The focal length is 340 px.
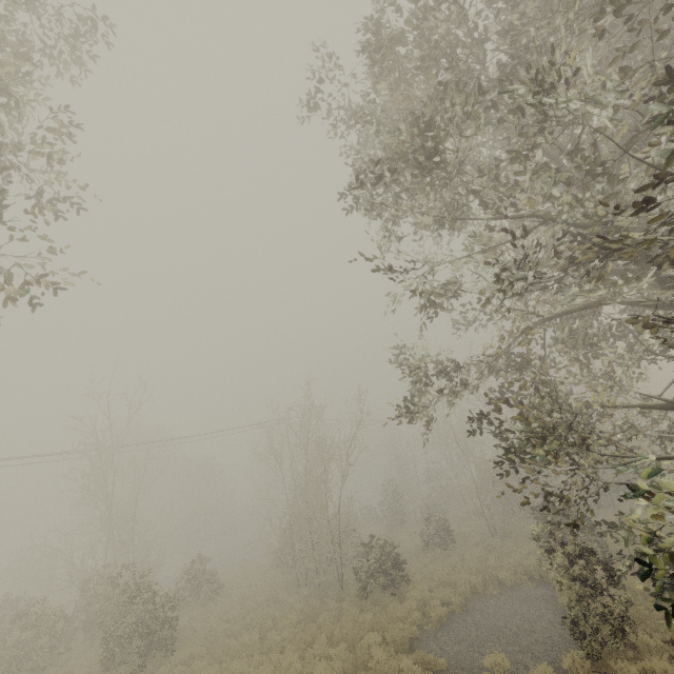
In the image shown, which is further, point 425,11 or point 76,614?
point 76,614

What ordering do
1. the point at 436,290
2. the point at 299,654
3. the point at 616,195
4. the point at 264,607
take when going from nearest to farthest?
the point at 616,195, the point at 436,290, the point at 299,654, the point at 264,607

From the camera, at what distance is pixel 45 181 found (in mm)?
6352

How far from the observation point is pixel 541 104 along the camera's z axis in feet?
10.5

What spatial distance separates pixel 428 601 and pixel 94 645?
17009mm

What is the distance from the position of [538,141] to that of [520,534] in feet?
71.5

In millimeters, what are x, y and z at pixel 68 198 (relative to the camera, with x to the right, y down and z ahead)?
(-5238, -2706, 6586)

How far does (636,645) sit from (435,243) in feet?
38.6

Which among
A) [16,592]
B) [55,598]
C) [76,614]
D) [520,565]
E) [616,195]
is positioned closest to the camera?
[616,195]

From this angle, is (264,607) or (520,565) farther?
(264,607)

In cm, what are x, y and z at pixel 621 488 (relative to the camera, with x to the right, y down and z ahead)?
(1738, 922, 2056)

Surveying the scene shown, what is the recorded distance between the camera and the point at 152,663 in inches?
520

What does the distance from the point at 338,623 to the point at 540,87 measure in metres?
17.7

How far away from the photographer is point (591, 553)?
26.2ft

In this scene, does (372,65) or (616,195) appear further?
(372,65)

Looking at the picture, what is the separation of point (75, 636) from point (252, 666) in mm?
16608

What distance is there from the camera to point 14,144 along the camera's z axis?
5.00m

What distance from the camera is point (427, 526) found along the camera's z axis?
853 inches

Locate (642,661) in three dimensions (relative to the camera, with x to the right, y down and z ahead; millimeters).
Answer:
(6695, 7110, 7375)

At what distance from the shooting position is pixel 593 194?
472 cm

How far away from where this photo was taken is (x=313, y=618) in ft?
47.3
